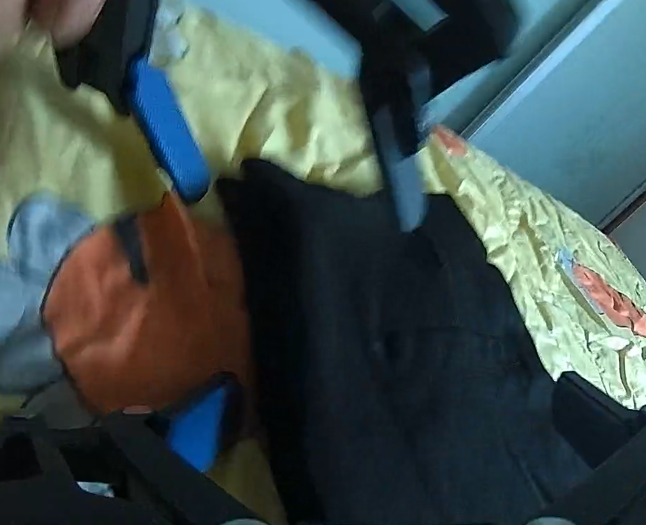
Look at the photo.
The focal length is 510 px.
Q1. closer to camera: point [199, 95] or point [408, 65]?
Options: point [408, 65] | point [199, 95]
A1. point [408, 65]

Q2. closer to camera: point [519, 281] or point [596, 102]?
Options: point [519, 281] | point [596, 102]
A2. point [519, 281]

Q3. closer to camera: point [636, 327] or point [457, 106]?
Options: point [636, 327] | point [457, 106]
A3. point [636, 327]

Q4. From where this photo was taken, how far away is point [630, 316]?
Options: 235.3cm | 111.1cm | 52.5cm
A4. 52.5cm

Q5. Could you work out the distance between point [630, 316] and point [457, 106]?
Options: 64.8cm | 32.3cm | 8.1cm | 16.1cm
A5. 64.8cm

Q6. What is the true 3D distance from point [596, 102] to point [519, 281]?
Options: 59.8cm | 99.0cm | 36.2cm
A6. 99.0cm

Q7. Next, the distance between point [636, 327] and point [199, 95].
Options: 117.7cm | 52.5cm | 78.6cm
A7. 52.5cm

